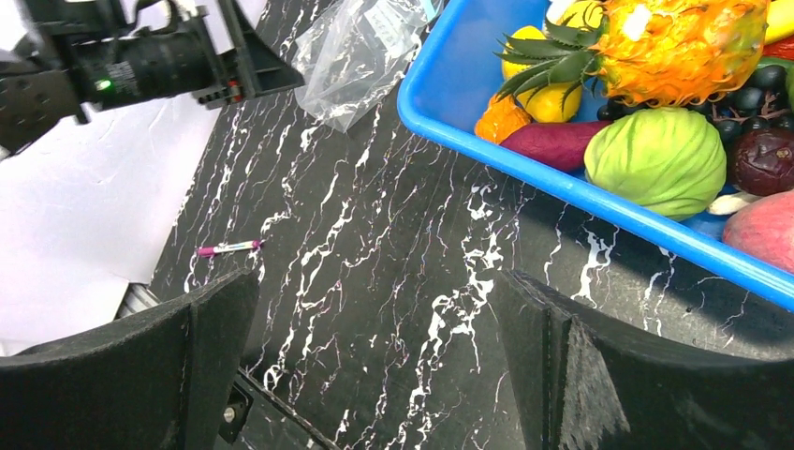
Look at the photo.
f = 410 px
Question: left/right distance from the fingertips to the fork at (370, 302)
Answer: There isn't a fork in this view.

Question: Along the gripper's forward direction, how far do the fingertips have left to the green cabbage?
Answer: 141 mm

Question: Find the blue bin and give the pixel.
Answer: (524, 164)

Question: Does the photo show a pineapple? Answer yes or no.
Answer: Yes

